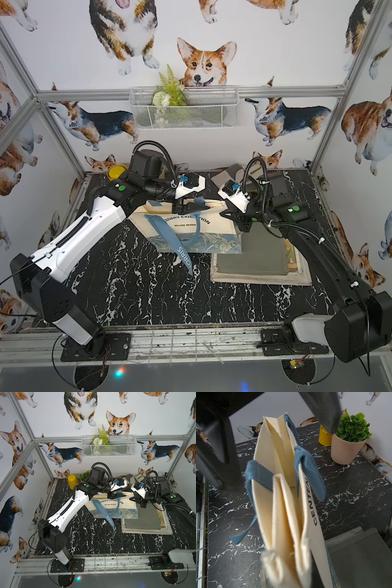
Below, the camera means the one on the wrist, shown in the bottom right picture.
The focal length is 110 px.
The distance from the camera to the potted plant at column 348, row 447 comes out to 401 millimetres.
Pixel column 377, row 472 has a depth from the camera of 456 millimetres.
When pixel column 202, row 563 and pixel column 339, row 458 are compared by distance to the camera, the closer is pixel column 202, row 563.
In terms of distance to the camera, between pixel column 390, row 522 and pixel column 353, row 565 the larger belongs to pixel column 390, row 522.
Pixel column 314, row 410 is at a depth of 68 millimetres.
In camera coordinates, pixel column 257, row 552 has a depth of 337 millimetres.
